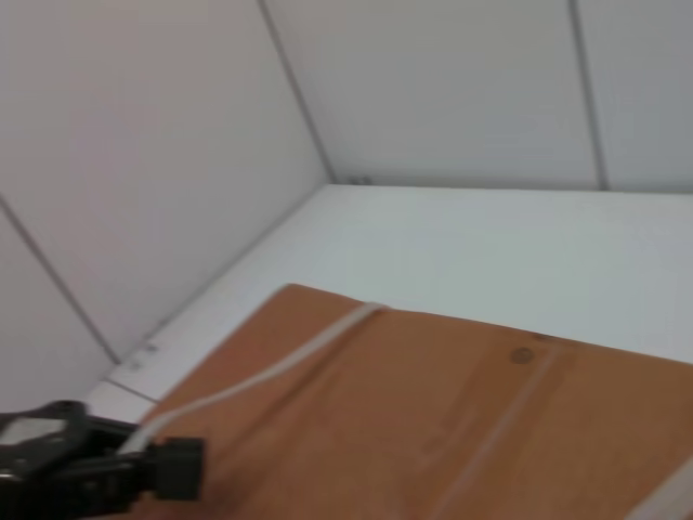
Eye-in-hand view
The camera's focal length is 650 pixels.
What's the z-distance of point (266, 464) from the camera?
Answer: 0.529 meters
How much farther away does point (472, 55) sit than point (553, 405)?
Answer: 0.206 meters
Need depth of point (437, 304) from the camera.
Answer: 0.617 meters
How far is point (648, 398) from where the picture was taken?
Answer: 0.446 meters
